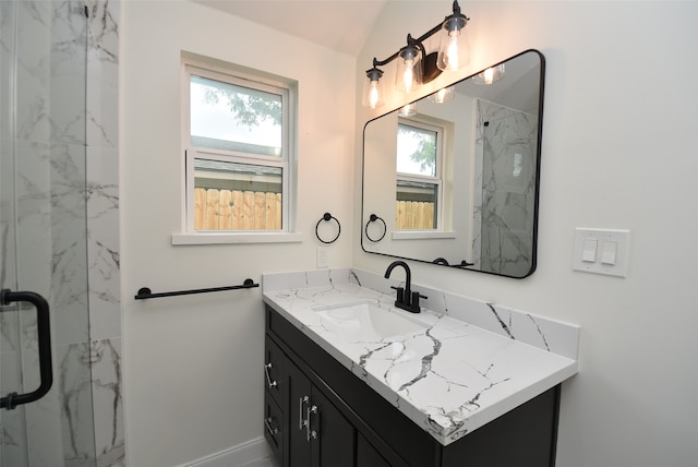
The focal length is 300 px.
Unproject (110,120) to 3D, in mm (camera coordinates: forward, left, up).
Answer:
(1265, 994, 471)

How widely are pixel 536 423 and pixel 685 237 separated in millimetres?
623

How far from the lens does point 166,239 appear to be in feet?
4.66

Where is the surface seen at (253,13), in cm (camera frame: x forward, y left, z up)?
(153, 48, 111)

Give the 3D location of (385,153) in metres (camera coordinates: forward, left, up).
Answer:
(1.68, -0.20, 0.44)

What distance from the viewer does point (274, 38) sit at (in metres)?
1.62

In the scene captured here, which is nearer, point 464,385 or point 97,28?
point 464,385

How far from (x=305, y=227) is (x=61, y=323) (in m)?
1.09

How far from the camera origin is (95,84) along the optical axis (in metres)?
1.23

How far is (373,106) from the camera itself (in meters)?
1.58

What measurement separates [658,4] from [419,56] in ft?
2.60

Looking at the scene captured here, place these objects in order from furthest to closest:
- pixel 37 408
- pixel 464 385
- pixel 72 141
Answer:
pixel 72 141, pixel 37 408, pixel 464 385

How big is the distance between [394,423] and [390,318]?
0.63 metres

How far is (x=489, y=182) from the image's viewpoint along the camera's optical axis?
1.18 meters

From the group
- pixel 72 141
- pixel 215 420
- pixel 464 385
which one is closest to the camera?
pixel 464 385

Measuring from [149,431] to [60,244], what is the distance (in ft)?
3.18

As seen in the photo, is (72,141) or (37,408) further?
(72,141)

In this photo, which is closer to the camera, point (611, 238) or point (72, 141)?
point (611, 238)

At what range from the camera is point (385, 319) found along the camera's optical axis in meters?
1.41

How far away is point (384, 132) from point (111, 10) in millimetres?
1304

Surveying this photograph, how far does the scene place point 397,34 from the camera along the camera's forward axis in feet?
5.12

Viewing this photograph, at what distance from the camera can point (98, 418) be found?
1308 mm

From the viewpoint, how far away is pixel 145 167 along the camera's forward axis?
1.37 m
